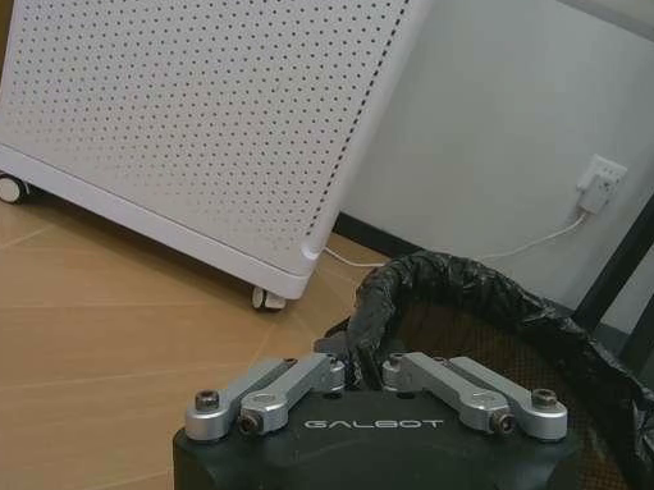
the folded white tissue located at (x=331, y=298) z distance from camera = not in frame
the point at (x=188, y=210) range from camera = 77.5 centimeters
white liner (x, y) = white liner not visible
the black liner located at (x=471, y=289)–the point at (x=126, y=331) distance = 53.9 centimeters
